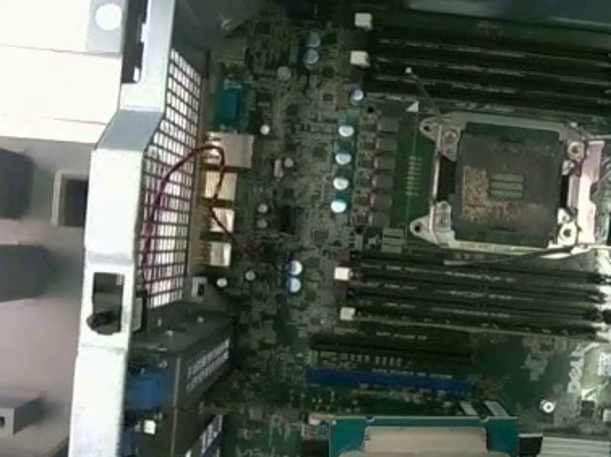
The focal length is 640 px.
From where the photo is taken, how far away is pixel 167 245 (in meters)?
0.30

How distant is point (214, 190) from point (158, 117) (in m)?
0.11

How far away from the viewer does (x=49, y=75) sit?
0.39 meters

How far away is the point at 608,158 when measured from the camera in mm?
346

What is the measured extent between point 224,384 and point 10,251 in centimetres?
13.6

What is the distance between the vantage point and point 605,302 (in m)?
0.34

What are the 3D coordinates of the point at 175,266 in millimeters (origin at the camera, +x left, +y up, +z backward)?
(61, -19, -317)

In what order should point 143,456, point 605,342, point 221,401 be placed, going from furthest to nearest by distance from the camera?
point 605,342 → point 221,401 → point 143,456

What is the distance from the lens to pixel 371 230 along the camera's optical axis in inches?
14.12

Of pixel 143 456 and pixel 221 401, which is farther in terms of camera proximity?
pixel 221 401

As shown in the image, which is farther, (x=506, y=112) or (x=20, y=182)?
(x=20, y=182)

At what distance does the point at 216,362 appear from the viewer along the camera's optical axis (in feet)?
1.06

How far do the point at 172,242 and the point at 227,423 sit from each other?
0.389 ft

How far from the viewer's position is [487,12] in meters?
0.35

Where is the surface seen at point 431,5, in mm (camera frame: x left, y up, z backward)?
(-70, 123, -353)

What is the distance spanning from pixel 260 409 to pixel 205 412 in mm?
50

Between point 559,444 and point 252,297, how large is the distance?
19.2 cm

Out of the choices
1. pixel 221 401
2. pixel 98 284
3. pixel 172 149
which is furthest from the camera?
pixel 221 401

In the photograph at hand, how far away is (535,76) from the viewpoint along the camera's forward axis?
1.149 ft

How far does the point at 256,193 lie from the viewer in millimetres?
365

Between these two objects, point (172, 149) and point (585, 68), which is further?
point (585, 68)

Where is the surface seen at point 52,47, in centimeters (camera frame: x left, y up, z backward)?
(14.5, 10.4, -39.4)

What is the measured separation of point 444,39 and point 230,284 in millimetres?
182
